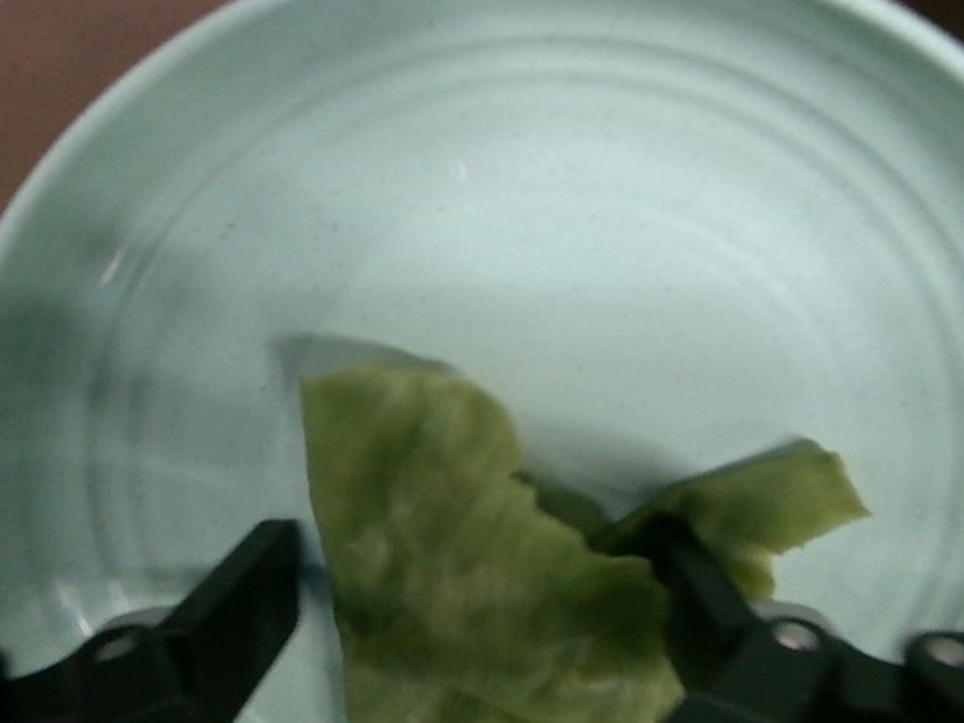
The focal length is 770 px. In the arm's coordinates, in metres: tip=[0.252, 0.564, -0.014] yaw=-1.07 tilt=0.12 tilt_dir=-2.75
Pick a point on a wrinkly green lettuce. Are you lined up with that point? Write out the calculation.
Wrinkly green lettuce: pixel (463, 569)
Going straight down, the gripper lands at: (476, 532)
Offset right in the image ≈ 0.000 m
Offset up in the image ≈ 0.010 m (as if seen from straight overhead; perspective puts the point's pixel below the landing spot)
Image right, in the arm's axes = (cos(yaw), sin(yaw)) = (cos(-1.07), sin(-1.07)) = (0.480, -0.877)
Image up, in the arm's axes = (-sin(yaw), cos(yaw)) = (0.877, 0.480)
Move = offset right · image right + offset up · image up = 0.000 · (0.480, -0.877) + 0.010 · (0.877, 0.480) = (0.009, 0.005) m
Target = tip + move = (0.252, 0.564) + (0.009, 0.005) = (0.261, 0.569) m
Length of the move = √(0.009² + 0.005²) = 0.010 m
Lined up (within 0.02 m)? 0.010 < 0.02, so yes
